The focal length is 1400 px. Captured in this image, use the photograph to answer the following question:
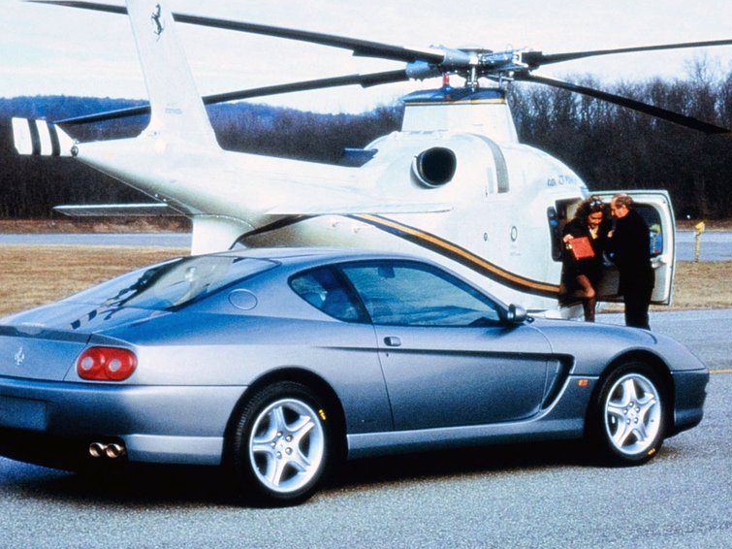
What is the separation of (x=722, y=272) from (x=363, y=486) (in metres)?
29.1

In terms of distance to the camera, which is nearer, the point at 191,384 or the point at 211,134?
the point at 191,384

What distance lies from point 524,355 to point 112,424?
2546 millimetres

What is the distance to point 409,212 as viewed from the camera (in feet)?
50.6

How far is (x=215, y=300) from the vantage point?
7374mm

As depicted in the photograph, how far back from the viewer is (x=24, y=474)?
26.6 ft

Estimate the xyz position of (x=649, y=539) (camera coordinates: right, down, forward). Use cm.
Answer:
(131, 123, 650)

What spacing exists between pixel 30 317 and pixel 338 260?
1717 mm

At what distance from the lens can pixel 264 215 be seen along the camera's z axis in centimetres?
1442

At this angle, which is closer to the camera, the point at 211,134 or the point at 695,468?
the point at 695,468

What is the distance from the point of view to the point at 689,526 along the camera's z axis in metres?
6.81

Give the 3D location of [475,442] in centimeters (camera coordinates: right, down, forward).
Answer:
(62, 95, 794)

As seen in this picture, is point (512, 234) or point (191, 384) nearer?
point (191, 384)

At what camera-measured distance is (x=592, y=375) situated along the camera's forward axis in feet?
27.3

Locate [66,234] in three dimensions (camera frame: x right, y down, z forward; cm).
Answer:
(-1333, -179, 6260)

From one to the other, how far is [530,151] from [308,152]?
3560cm

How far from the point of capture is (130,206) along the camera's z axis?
16.0 meters

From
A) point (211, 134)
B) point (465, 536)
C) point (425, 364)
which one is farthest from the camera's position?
point (211, 134)

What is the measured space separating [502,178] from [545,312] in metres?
1.95

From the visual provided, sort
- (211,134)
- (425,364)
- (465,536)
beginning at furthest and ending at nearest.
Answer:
(211,134)
(425,364)
(465,536)

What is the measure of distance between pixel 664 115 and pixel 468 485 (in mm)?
9419

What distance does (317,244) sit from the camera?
589 inches

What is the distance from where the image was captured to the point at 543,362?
8.21 m
